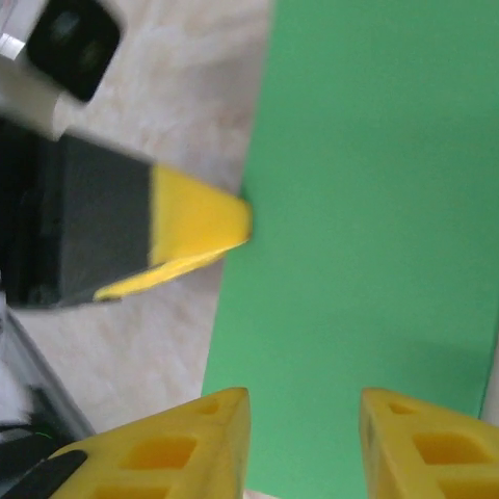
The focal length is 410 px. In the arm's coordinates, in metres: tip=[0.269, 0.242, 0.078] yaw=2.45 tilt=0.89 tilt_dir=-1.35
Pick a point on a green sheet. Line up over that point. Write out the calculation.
Green sheet: pixel (386, 208)
Going straight down, the gripper lands at: (442, 360)
Gap right in the image ≈ -0.018 m
Gap up in the image ≈ 0.055 m
Image right, in the arm's axes = (cos(yaw), sin(yaw)) = (cos(2.45), sin(2.45)) = (-0.770, 0.638)
Image up, in the arm's axes = (-sin(yaw), cos(yaw)) = (-0.638, -0.770)
Move = gap right × image right + gap up × image up = -0.018 × (-0.770, 0.638) + 0.055 × (-0.638, -0.770) = (-0.021, -0.054) m
Goal = tip + move = (0.269, 0.242) + (-0.021, -0.054) = (0.248, 0.188) m
Distance to move = √((-0.021)² + (-0.054)²) = 0.058 m
Lined up before the move (within 0.02 m)? 0.058 ≥ 0.02, so no
